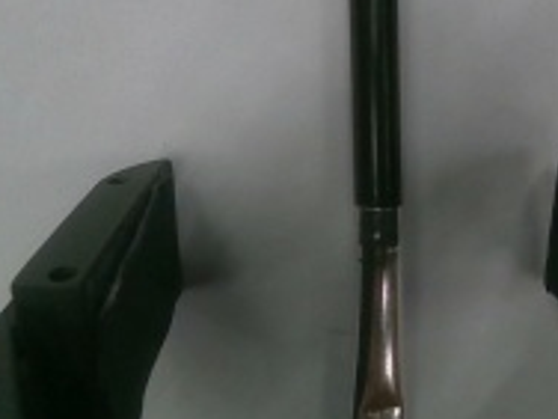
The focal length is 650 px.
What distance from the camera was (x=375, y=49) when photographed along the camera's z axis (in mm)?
98

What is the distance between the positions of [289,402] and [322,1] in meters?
0.068

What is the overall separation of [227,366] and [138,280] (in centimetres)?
4.2

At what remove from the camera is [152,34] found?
102mm

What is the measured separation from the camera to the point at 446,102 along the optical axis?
0.103 metres

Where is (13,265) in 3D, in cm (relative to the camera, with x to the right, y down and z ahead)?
(-4.4, 0.9, 11.0)

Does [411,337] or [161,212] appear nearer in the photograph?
[161,212]

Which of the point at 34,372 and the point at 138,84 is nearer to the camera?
the point at 34,372

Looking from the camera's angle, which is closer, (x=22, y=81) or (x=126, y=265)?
(x=126, y=265)

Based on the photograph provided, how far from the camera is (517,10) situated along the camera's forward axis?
10.0cm

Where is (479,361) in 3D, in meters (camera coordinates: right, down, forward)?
(0.035, 0.026, 0.112)

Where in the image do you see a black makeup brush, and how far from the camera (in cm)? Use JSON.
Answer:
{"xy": [375, 31], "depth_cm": 9.7}

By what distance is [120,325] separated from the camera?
0.070 metres

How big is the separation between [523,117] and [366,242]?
0.033m

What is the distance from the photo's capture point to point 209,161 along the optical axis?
0.347 ft

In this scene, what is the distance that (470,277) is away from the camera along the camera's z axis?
4.30 inches

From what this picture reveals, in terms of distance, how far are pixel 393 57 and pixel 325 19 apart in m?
0.013

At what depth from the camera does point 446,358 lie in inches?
4.41
